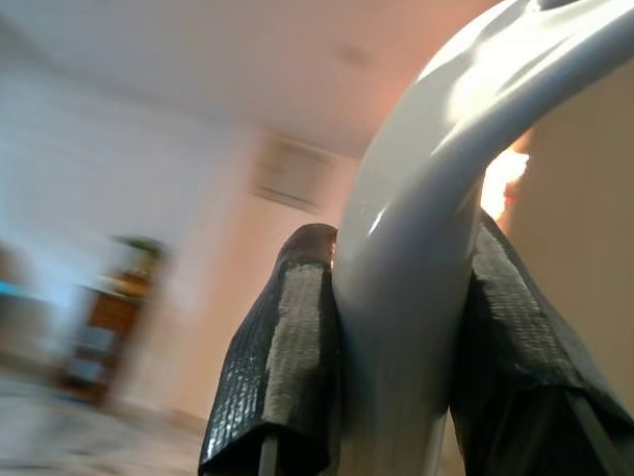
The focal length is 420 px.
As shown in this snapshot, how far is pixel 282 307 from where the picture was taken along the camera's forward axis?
0.06 m

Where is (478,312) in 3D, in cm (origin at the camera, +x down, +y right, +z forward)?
(1.1, 2.4, 6.3)

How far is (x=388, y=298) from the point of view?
61 mm

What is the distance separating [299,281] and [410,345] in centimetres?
2.0

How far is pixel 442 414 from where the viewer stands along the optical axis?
7.3 cm

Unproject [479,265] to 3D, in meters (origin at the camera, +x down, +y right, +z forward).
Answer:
(0.004, 0.026, 0.068)

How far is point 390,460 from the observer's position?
7.5 centimetres

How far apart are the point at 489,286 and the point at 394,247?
0.060 ft

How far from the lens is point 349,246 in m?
0.06

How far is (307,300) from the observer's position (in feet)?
0.21

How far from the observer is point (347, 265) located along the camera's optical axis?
0.06 meters

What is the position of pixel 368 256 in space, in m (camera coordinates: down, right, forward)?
(0.003, 0.007, 0.060)

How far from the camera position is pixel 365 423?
0.07m

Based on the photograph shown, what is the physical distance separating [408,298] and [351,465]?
37mm

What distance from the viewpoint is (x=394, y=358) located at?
2.56 inches
